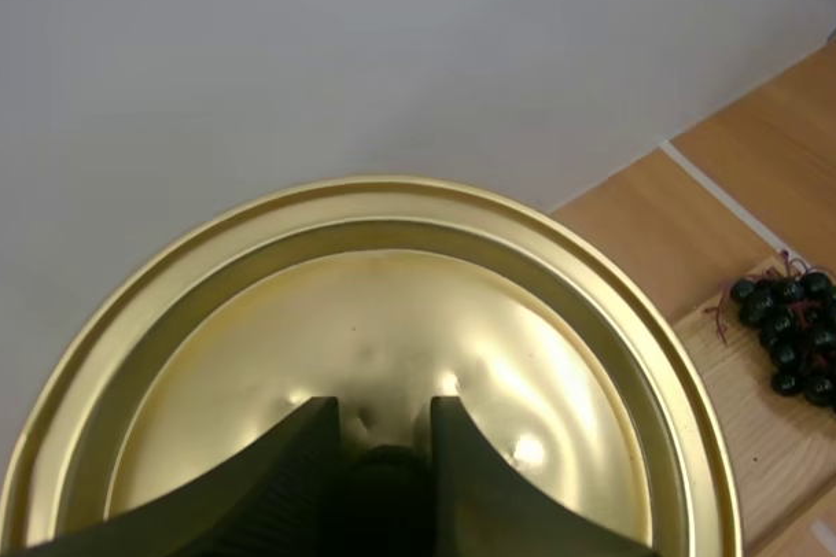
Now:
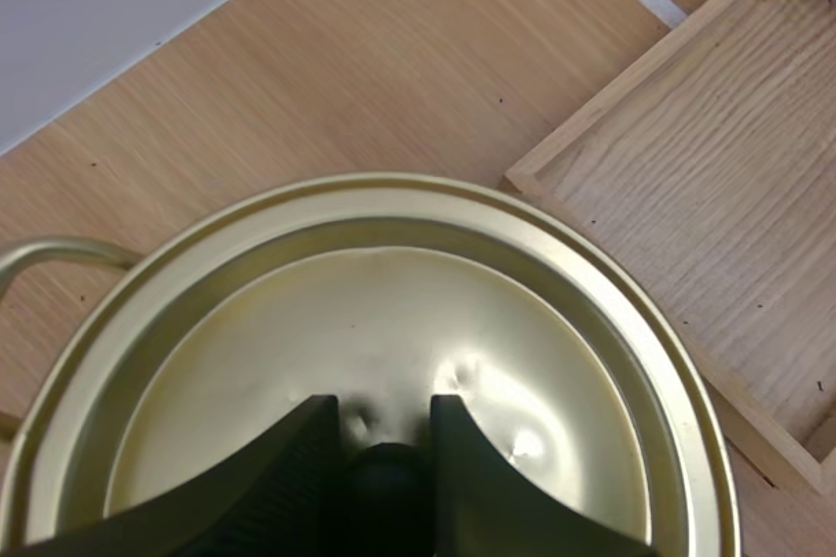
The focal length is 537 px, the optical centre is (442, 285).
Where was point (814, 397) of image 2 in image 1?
out of view
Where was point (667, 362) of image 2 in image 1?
moved
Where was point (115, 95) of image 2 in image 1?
hidden
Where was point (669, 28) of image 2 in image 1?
hidden
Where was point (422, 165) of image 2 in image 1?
hidden
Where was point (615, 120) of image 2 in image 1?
hidden
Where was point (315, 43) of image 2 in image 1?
hidden
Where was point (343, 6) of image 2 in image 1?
hidden
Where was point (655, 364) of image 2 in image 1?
moved
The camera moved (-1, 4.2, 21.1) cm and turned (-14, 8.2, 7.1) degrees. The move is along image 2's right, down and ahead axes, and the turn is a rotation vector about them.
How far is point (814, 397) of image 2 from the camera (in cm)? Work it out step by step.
In image 1: out of view, so can't triangulate
Depth by eye ≈ 20.7 cm
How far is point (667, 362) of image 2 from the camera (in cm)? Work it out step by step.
In image 1: it moved, so can't triangulate
Depth by eye ≈ 14.0 cm
